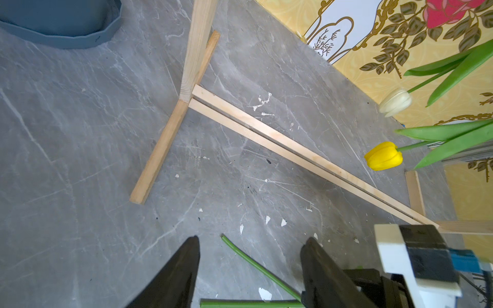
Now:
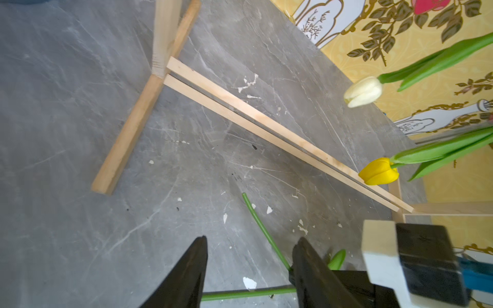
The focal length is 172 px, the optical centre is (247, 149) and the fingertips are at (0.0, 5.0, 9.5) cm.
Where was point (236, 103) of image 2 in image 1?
[251, 122]
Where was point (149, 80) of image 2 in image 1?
[177, 105]
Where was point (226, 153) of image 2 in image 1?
[242, 167]
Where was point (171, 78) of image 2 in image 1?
[195, 101]
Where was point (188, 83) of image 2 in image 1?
[209, 105]
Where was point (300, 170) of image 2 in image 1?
[313, 184]
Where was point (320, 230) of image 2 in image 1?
[335, 245]
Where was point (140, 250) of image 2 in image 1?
[166, 255]
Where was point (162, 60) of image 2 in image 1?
[188, 89]
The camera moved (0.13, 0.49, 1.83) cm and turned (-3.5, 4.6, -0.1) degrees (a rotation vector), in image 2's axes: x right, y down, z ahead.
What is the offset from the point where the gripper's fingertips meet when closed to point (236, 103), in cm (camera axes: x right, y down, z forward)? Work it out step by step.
Same point in image 1: (251, 122)
Lens distortion: small
Without the rotation = (251, 122) rotated by (3.5, -4.6, 0.1) degrees = (237, 111)
Shift in y = 111 - 103 = 8 px, too small to triangulate
Depth by eye ≈ 21.7 cm
Right of the camera ≈ -1.4 cm
Down from the camera ≈ -5.4 cm
Offset = (right, down, depth) - fingertips = (-1.4, -5.4, 21.7) - (0.0, 5.0, 9.5) = (-1.4, -10.4, 12.2) cm
If I closed now, would that point be between the fingertips? no
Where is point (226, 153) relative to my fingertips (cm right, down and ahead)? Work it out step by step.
Same point in image 1: (242, 167)
Lens distortion: small
Without the rotation = (242, 167) rotated by (3.5, -4.6, 0.1) degrees = (228, 156)
Shift in y = 156 - 153 = 3 px, too small to triangulate
Depth by eye ≈ 24.1 cm
Right of the camera = (x - centre x) × depth / focal length = (226 - 247) × 24.1 / 172 = -2.9 cm
Down from the camera = (y - centre y) × depth / focal length = (153 - 149) × 24.1 / 172 = 0.6 cm
Offset = (right, down, depth) - fingertips = (-2.9, 0.6, 24.1) - (0.0, 5.0, 9.5) = (-2.9, -4.4, 14.6) cm
If I closed now, would that point be between the fingertips? no
